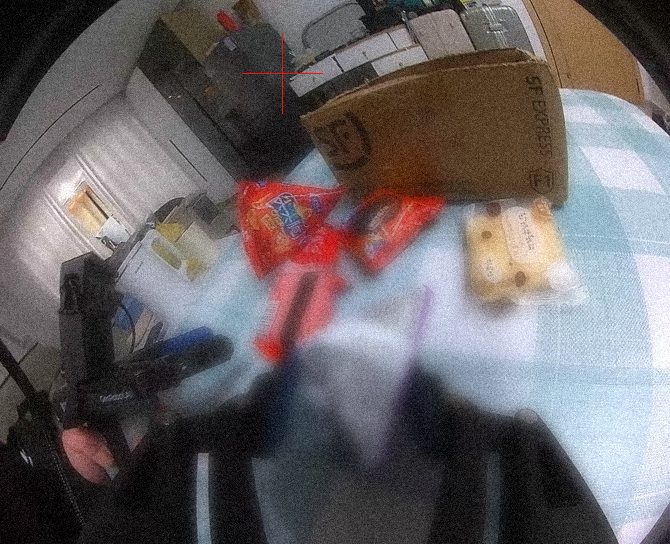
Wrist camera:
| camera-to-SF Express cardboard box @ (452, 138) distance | 151 mm |
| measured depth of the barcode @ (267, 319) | 191 mm |
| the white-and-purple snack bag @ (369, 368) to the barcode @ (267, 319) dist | 115 mm |
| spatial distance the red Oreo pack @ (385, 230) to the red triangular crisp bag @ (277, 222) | 94 mm |
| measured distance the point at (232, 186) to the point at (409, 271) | 3568 mm |
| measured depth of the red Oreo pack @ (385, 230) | 188 mm |
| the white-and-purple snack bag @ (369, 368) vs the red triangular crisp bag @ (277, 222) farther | The red triangular crisp bag |
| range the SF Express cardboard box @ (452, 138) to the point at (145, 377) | 267 mm |
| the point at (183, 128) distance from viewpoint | 2272 mm |
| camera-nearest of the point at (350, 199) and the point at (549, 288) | The point at (549, 288) |
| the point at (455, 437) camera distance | 61 mm |
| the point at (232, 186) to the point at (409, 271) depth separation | 2867 mm |
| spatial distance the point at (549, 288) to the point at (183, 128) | 3690 mm |
